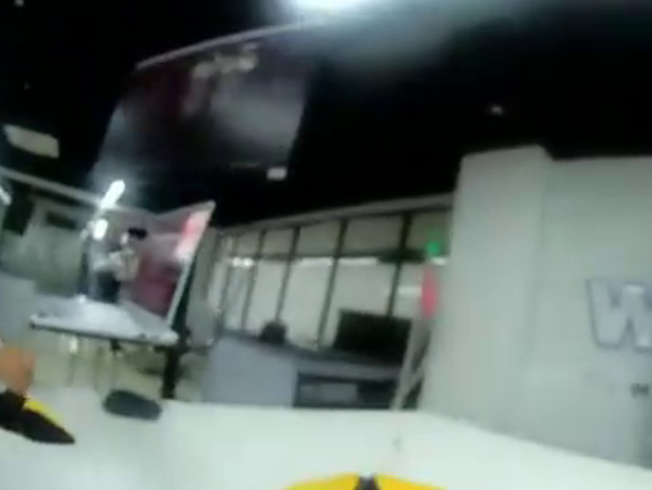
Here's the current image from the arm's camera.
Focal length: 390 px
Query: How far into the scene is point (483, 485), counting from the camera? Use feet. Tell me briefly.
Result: 1.7 ft or so.
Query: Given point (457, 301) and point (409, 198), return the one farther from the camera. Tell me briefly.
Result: Point (409, 198), by depth.
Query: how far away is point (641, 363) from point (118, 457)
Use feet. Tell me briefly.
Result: 10.8 ft or so.
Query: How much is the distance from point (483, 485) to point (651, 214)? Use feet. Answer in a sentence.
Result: I get 10.8 ft.
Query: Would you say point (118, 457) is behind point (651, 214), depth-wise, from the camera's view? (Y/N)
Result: N.
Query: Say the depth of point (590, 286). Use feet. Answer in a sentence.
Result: The depth is 8.8 ft.
